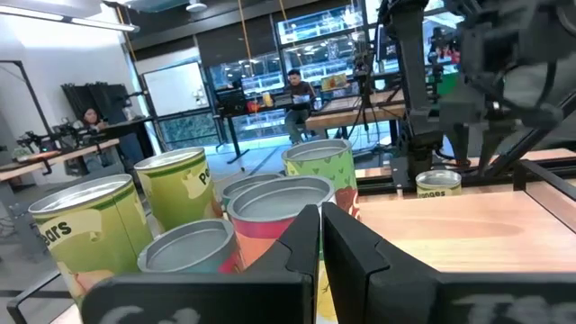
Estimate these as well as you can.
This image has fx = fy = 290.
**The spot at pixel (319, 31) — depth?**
approx. 13.9 feet

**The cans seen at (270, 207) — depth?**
approx. 0.6 feet

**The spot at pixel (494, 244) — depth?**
approx. 0.7 feet

